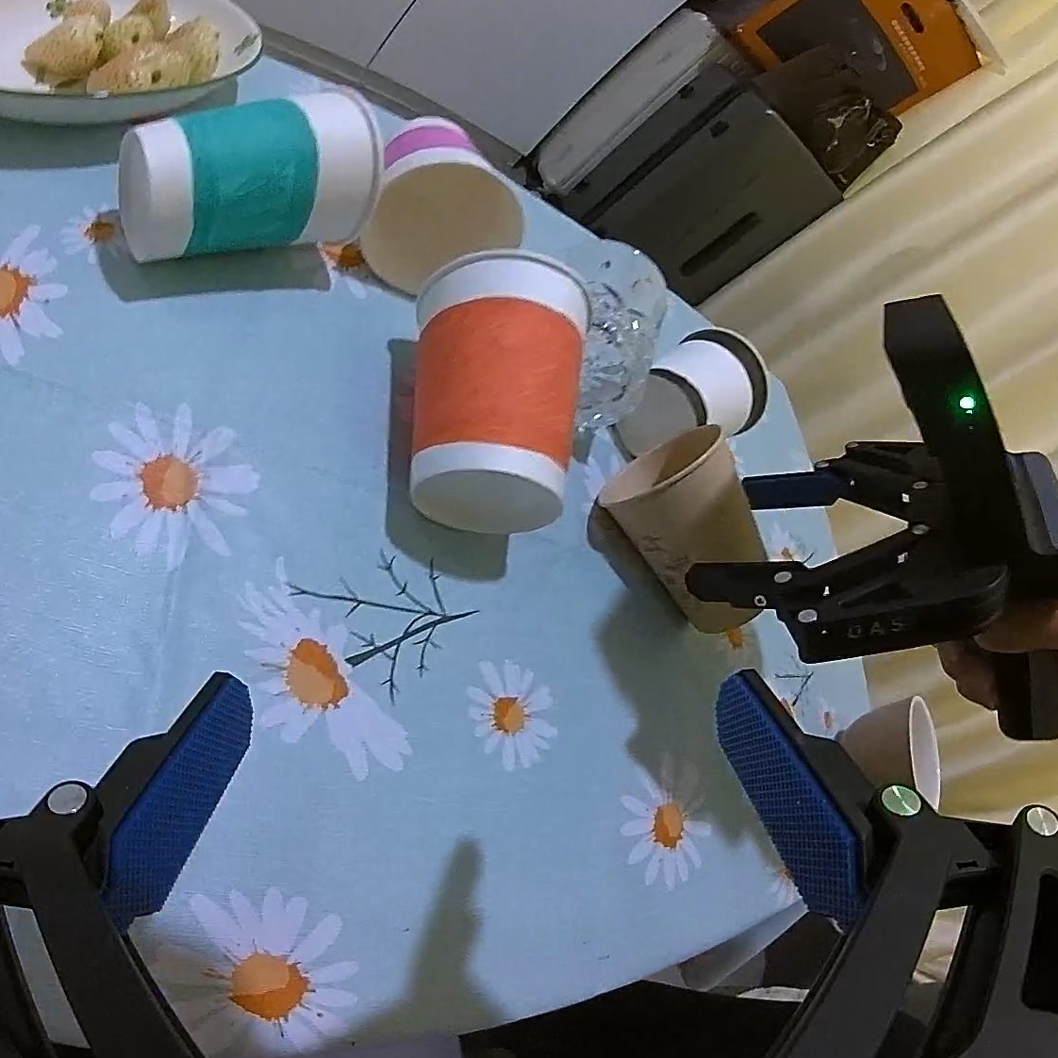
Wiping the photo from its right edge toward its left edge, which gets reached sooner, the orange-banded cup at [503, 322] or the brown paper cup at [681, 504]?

the brown paper cup

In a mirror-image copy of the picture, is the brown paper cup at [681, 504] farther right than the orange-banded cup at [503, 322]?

no

